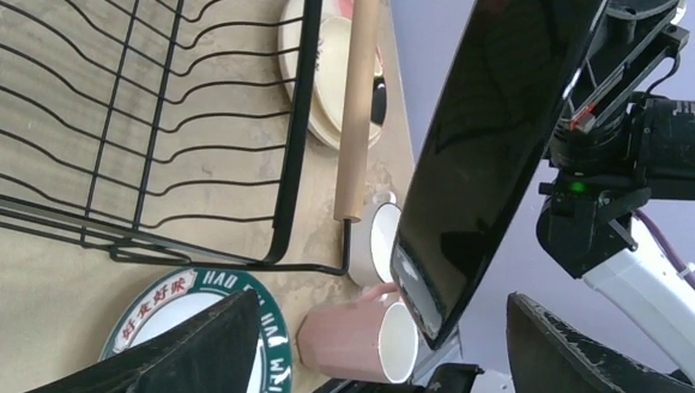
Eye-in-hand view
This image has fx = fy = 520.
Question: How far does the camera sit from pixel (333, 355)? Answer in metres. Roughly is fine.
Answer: 0.53m

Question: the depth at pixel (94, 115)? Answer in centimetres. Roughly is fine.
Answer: 41cm

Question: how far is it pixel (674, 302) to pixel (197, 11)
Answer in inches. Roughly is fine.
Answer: 20in

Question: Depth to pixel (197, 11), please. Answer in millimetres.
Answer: 509mm

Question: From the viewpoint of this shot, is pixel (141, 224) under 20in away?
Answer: Yes

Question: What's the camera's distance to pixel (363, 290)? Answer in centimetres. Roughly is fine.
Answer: 66cm

